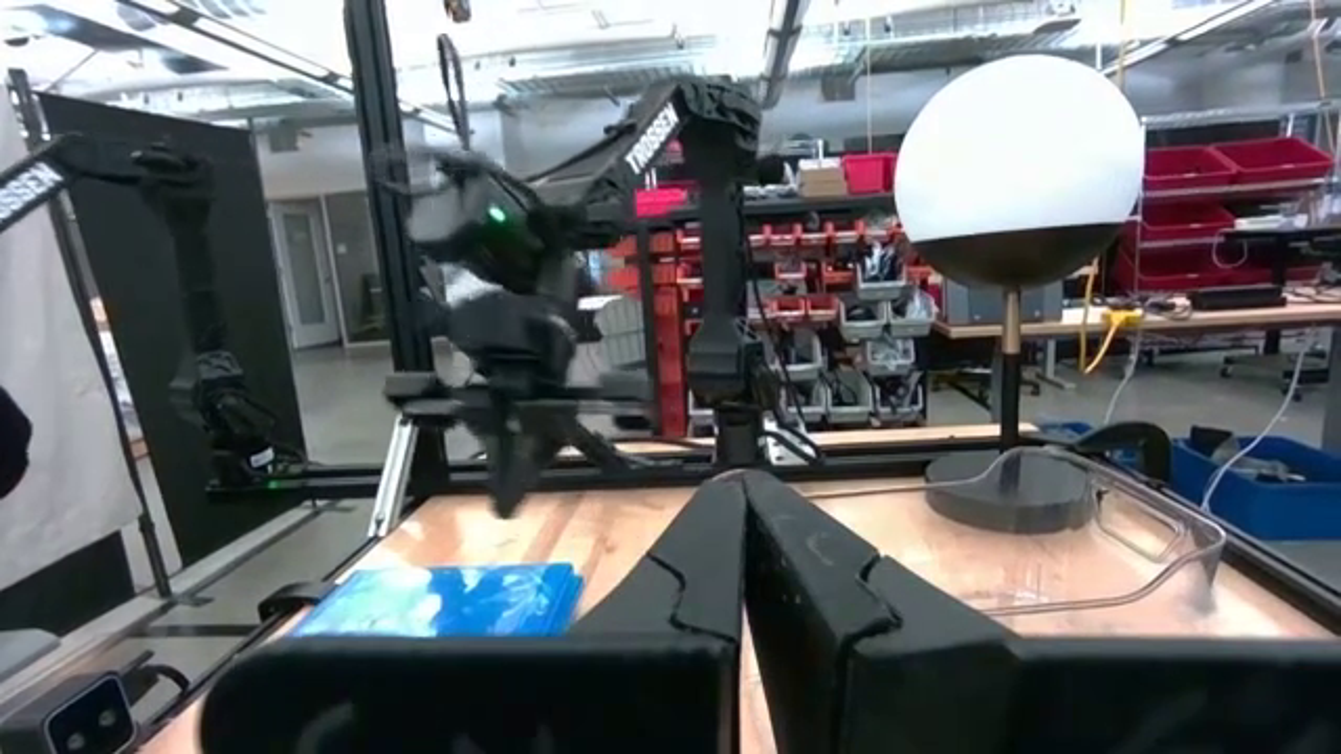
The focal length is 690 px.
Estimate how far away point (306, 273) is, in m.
4.574
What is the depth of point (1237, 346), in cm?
423.4
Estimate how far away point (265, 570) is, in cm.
246.2
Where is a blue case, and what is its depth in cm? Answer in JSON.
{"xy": [491, 600], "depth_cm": 48.0}
